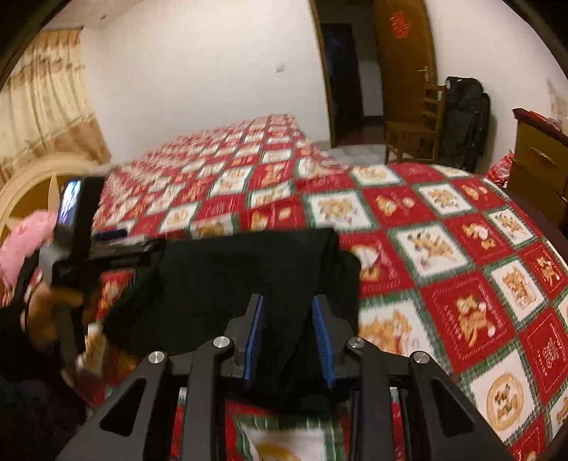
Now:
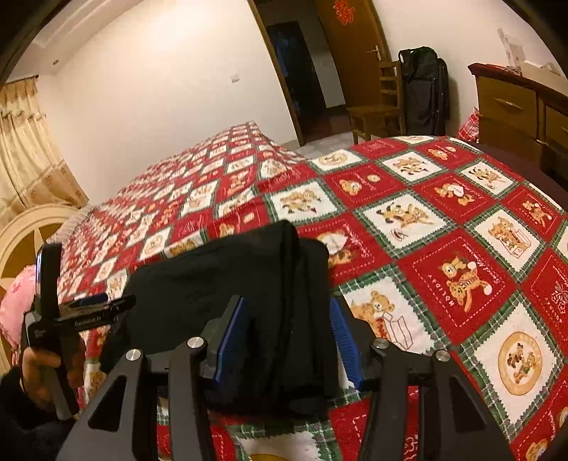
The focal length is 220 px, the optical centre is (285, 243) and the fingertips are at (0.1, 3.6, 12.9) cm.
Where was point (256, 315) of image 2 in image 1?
[286, 316]
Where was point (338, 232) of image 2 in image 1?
[370, 248]
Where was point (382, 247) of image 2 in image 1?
[408, 272]
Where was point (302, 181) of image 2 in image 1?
[341, 189]
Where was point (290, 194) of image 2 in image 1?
[328, 200]
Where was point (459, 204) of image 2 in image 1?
[482, 247]
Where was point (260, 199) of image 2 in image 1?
[297, 197]
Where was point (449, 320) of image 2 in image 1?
[455, 351]
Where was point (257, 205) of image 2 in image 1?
[294, 204]
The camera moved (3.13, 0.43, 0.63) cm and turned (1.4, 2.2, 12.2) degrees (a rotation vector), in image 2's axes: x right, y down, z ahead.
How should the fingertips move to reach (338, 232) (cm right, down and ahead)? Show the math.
Match in image 1: (370, 248)
Lens distortion: too large to triangulate
Depth ~ 24.6 cm
Right of the camera ~ 6.0 cm
Down from the camera ~ -1.4 cm
Offset = (right, down, depth) - fingertips = (6.0, -1.4, 24.6) - (0.1, 3.6, 12.9) = (5.9, -5.0, 11.7) cm
Between the fingers? no
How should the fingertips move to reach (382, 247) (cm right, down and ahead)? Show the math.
Match in image 1: (408, 272)
Lens distortion: too large to triangulate
Depth ~ 20.8 cm
Right of the camera ~ 9.8 cm
Down from the camera ~ 0.4 cm
Offset = (right, down, depth) - fingertips = (9.8, 0.4, 20.8) - (0.1, 3.6, 12.9) = (9.7, -3.2, 7.9) cm
Between the fingers? no
